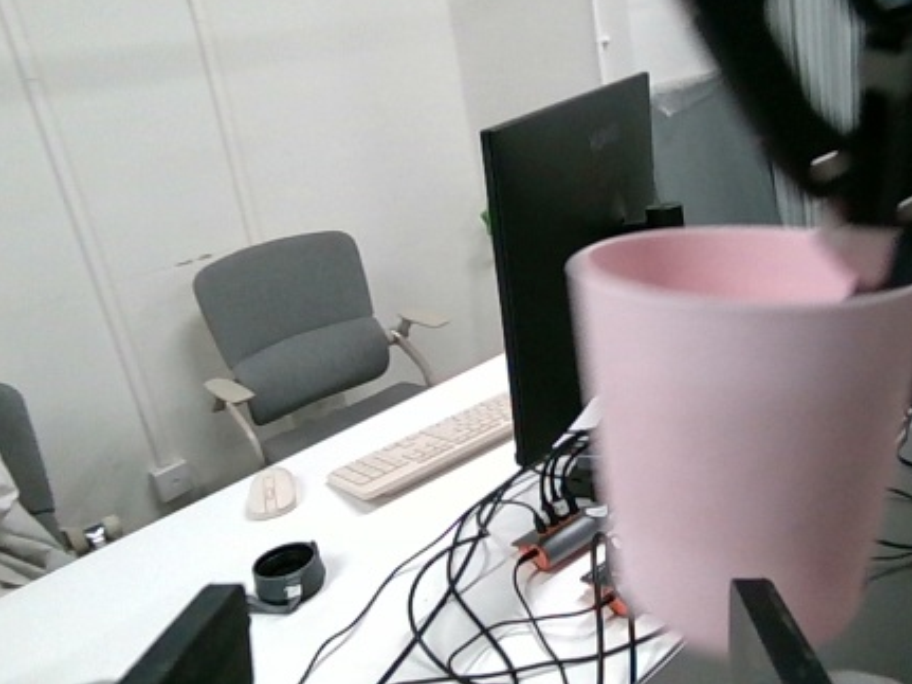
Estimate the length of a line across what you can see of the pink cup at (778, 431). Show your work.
Physical size ≈ 8.1 cm
Edges: (598, 451), (901, 418)
Size in the image = √((901 - 598)² + (451 - 418)²) = 305 px
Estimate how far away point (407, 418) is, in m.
1.299
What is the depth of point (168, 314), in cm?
212.5
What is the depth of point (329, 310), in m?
2.213
